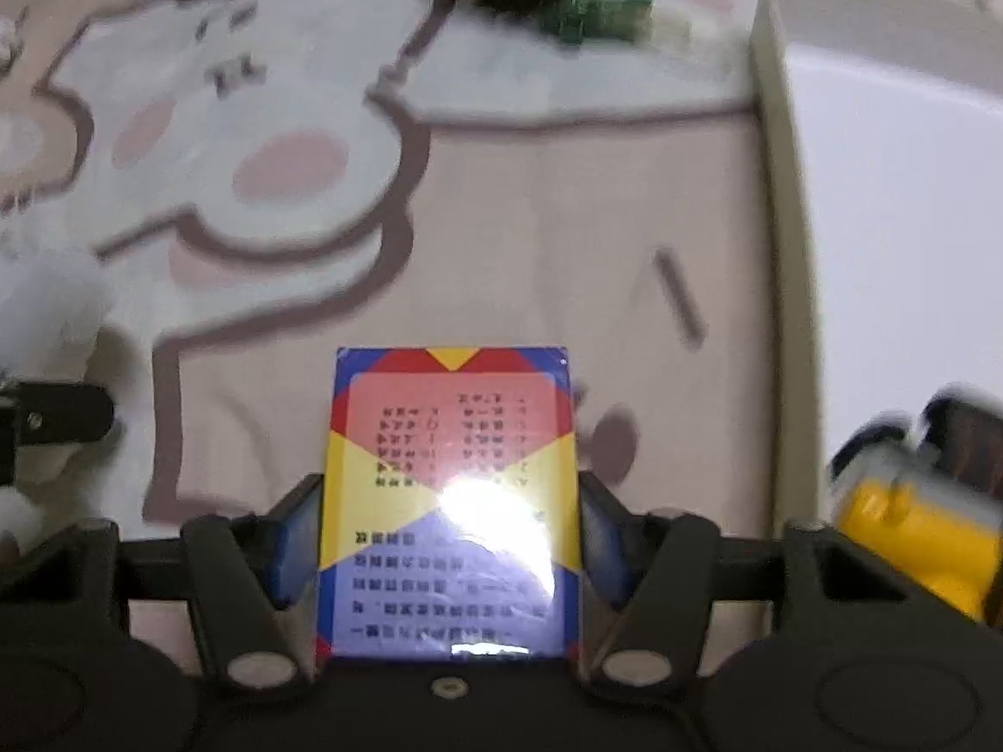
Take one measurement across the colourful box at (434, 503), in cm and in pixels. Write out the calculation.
Actual span ≈ 5.1 cm
Edges: (323, 503), (577, 503)
Span in pixels = 577 - 323 = 254 px
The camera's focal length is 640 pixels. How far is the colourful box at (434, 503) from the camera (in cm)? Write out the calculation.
Distance from the camera = focal length * actual span / span in pixels = 640 * 5.1 / 254 = 12.9 cm
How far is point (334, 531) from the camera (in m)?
0.12
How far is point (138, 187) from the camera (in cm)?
25.5
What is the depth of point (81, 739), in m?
0.04
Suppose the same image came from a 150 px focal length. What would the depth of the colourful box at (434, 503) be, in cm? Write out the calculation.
Distance from the camera = focal length * actual span / span in pixels = 150 * 5.1 / 254 = 3.0 cm
